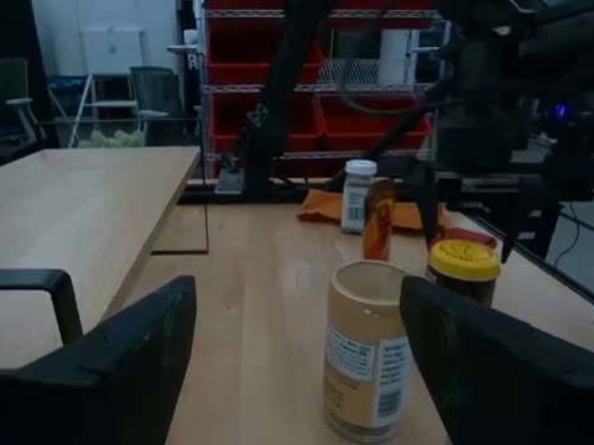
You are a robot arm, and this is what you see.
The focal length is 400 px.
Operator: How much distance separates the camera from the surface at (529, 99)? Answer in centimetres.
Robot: 36.1
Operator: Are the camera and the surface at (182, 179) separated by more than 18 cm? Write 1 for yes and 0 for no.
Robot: 1
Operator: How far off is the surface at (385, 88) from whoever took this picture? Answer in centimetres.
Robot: 219.1
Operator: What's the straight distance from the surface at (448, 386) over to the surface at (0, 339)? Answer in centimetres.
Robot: 14.7
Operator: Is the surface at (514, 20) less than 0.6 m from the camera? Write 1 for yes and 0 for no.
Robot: 1
